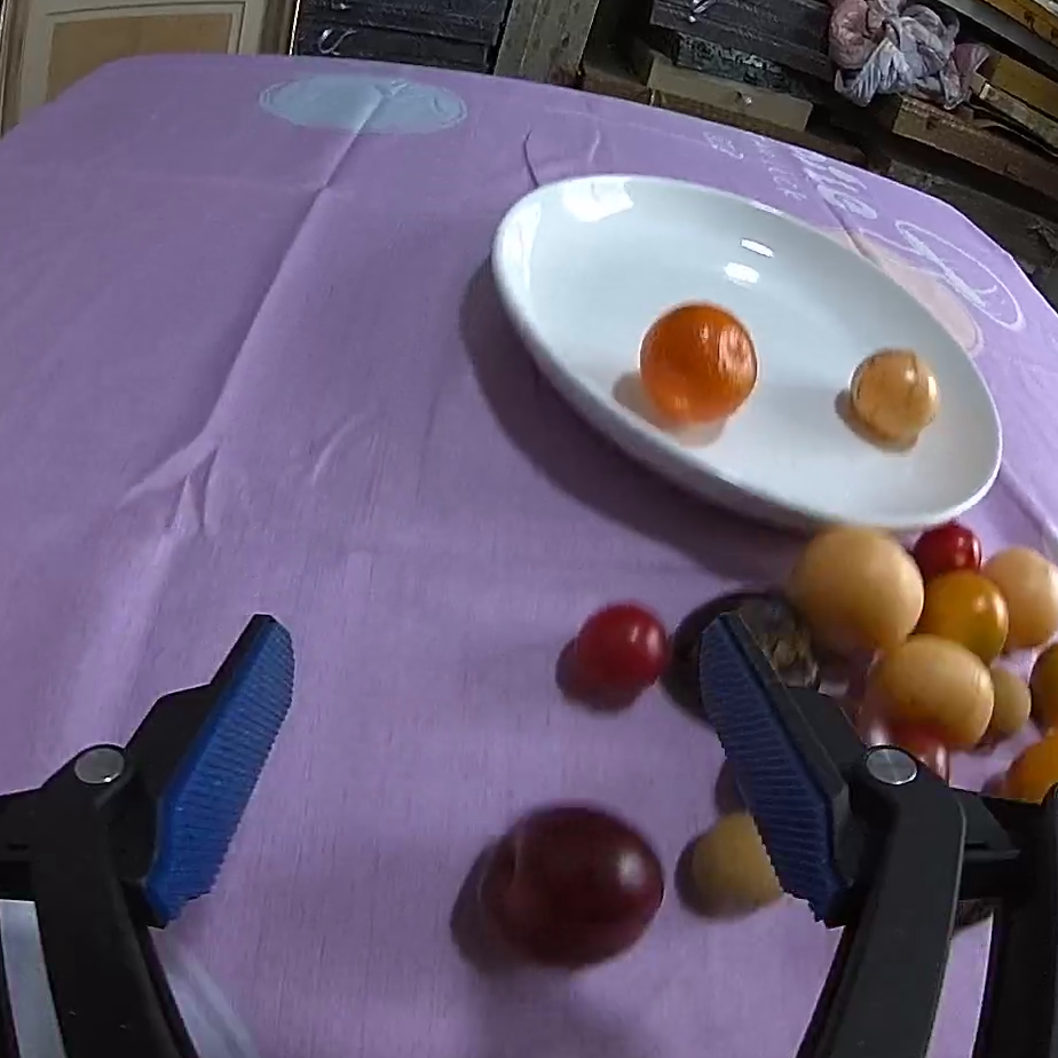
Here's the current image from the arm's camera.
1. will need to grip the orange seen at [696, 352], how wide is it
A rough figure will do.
4 cm
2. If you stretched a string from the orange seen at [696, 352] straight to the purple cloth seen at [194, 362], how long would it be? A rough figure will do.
19 cm
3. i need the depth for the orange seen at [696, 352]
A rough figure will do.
25 cm
